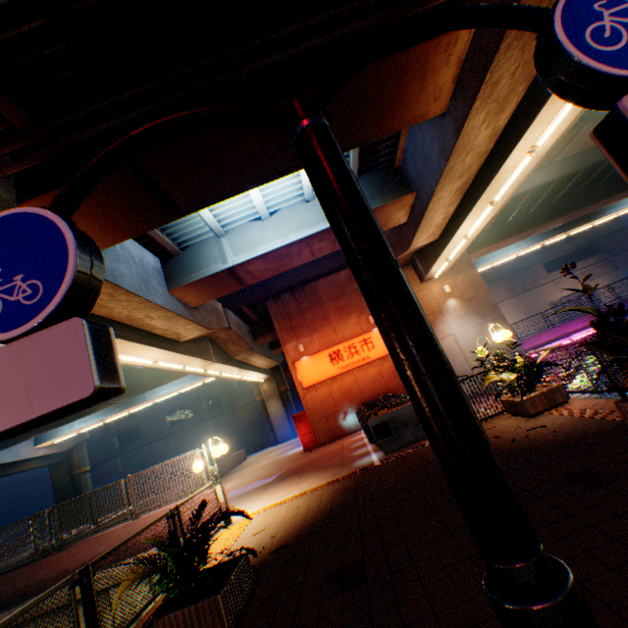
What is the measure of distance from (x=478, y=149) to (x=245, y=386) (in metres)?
39.2

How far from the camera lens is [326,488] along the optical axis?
323 inches

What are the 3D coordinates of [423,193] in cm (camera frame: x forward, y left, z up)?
(1083, -377, 415)

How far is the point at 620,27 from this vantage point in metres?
1.22

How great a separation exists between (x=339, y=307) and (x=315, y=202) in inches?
313

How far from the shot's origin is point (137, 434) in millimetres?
43062

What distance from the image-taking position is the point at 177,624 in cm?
369

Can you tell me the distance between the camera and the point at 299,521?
6520mm

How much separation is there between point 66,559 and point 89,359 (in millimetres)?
12569

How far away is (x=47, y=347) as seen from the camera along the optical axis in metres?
1.12

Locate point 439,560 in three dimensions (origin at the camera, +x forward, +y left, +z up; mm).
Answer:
(3482, -1388, -2737)

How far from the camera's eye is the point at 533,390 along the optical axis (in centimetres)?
765

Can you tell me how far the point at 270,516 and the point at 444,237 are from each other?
12.2 meters

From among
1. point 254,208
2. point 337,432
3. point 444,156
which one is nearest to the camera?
point 444,156

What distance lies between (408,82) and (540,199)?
19767mm

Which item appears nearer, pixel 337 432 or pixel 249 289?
pixel 337 432

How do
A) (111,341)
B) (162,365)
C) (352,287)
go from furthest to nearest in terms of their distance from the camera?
(352,287), (162,365), (111,341)

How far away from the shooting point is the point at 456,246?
46.8 ft

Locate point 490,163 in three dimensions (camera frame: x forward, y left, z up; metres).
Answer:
(9.31, -5.22, 4.47)

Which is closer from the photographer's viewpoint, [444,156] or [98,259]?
[98,259]

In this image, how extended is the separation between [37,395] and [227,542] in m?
7.76

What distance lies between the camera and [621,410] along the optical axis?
4633 millimetres
